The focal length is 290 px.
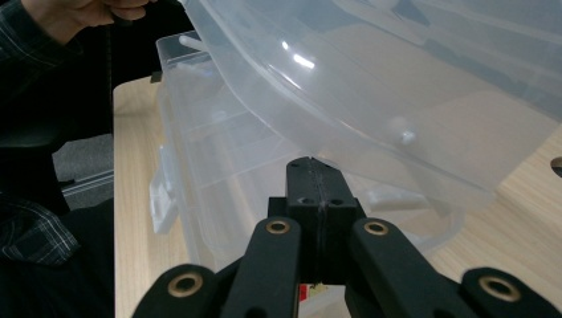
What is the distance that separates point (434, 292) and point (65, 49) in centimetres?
47.8

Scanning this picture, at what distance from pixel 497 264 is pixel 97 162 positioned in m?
1.589

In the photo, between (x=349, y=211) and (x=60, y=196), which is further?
(x=60, y=196)

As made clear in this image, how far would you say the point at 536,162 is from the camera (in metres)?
0.349

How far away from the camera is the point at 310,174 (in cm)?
10.6

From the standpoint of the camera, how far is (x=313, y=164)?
123 millimetres

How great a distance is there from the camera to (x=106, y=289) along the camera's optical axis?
0.368m

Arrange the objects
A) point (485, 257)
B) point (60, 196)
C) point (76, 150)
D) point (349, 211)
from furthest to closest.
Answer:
point (76, 150) → point (60, 196) → point (485, 257) → point (349, 211)

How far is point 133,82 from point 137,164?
0.880ft

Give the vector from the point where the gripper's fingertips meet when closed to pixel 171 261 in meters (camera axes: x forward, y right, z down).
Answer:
(0.187, -0.122, 0.098)

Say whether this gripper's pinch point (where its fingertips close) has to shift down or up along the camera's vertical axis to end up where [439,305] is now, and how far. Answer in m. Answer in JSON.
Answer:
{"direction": "down", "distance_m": 0.016}

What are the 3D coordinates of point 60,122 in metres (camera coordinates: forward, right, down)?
(0.436, -0.336, -0.058)

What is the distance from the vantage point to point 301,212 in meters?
0.080

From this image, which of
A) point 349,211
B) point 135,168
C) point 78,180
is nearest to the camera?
point 349,211

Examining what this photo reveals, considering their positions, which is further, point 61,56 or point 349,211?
point 61,56

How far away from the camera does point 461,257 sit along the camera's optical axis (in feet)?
0.898

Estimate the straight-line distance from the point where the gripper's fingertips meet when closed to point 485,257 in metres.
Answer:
0.260

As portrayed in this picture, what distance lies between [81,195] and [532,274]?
149.5cm

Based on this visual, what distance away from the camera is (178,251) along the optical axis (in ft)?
1.006

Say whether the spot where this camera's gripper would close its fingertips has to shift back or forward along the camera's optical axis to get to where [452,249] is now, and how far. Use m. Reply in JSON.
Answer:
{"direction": "forward", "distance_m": 0.168}

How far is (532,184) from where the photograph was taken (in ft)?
1.072

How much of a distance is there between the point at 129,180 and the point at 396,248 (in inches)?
15.73

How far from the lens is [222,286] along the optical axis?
0.060 metres

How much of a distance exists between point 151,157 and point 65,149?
1444 mm

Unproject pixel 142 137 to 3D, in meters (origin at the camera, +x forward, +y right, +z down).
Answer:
(0.455, -0.218, -0.037)

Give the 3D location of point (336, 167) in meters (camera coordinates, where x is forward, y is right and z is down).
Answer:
(0.116, 0.022, 0.003)
